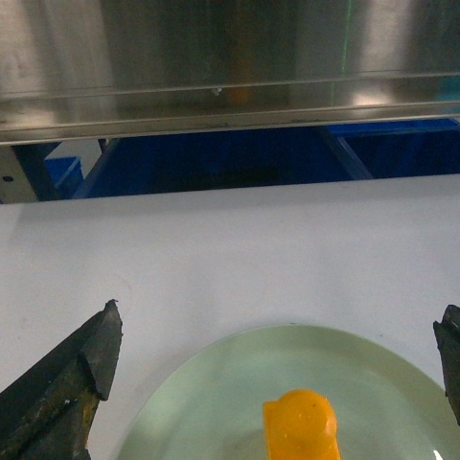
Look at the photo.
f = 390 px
Input: Find the offset of the pale green plate from the fingertip point, expressed in the gripper frame. Answer in centimeters.
Output: 2.8 left / 11.2 down / 5.2 forward
